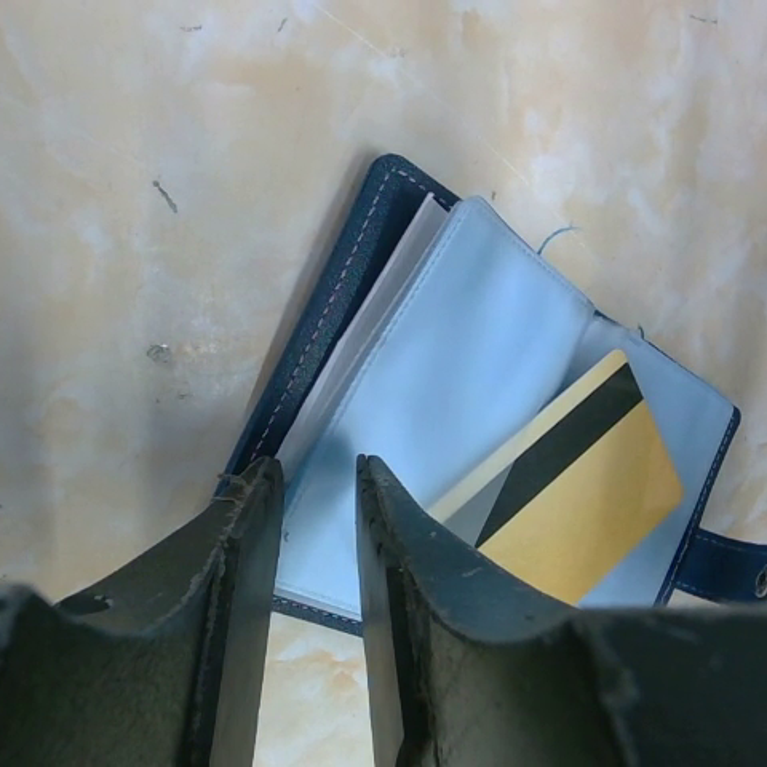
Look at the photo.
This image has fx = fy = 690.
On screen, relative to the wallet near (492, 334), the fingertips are lower.
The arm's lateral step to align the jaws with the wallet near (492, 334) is 4 cm to the right.
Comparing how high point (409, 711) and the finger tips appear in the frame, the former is lower.
